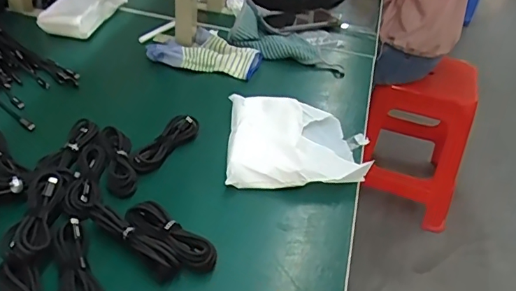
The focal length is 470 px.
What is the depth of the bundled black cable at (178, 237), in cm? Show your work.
Edges: (132, 206), (215, 267)
Real size ≈ 10.3 cm
Size in the image = √((215 - 132)² + (267 - 206)²) = 103 px
Distance = focal length × real size / size in the image = 470 × 10.3 / 103 = 47.0 cm
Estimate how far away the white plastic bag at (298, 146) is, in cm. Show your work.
Edges: (227, 155), (373, 161)
Real size ≈ 19.1 cm
Size in the image = √((373 - 227)² + (161 - 155)²) = 146 px
Distance = focal length × real size / size in the image = 470 × 19.1 / 146 = 61.5 cm
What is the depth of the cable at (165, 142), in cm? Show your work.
Edges: (134, 169), (196, 119)
Real size ≈ 10.0 cm
Size in the image = √((196 - 134)² + (169 - 119)²) = 80 px
Distance = focal length × real size / size in the image = 470 × 10.0 / 80 = 58.8 cm
